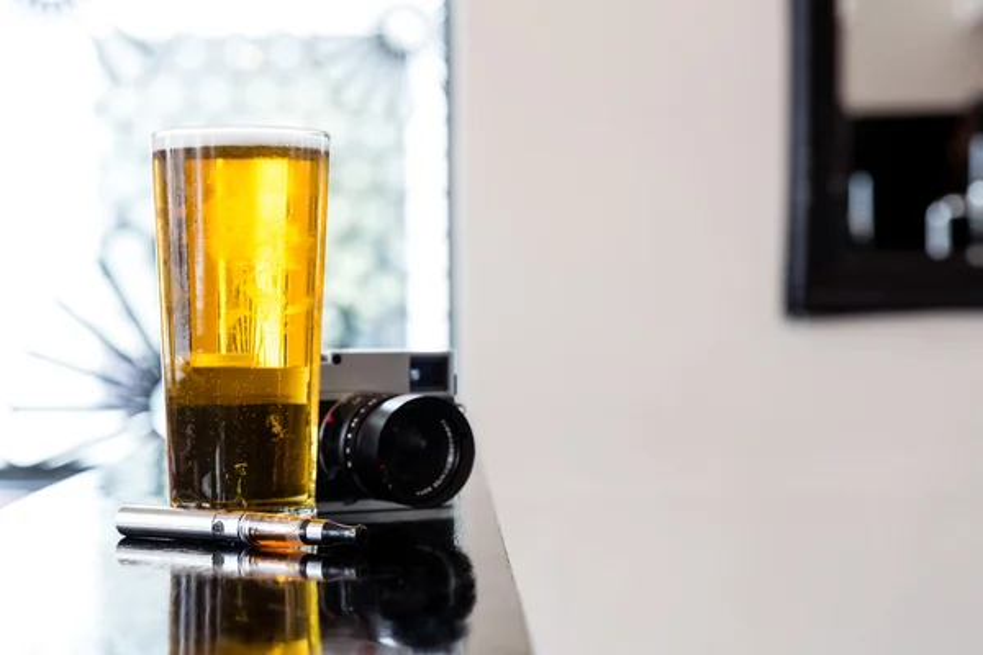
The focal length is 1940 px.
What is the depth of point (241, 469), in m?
0.856
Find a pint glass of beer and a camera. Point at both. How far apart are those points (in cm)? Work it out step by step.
Pint glass of beer: at (241, 311), depth ≈ 86.8 cm
Camera: at (392, 429), depth ≈ 93.5 cm
Gap across the image ≈ 8.5 cm
Depth gap = 93.5 − 86.8 = 6.7 cm
Total distance = √(gap across the image² + depth gap²) = √(8.5² + 6.7²) = 10.8 cm
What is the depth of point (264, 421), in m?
0.861
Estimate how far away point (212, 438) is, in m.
0.857
